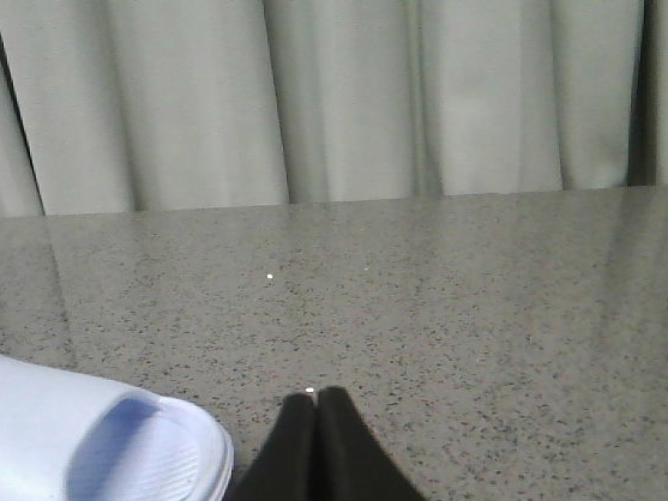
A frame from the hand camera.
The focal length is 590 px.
the slipper at <66, 472> offset from gripper (L/R) ... 8.0 cm left.
fingertips to the slipper at <66, 472> along approach axis ... 5.8 cm.
Image-frame vertical shift to point the fingers at the slipper at <66, 472> ... Down.
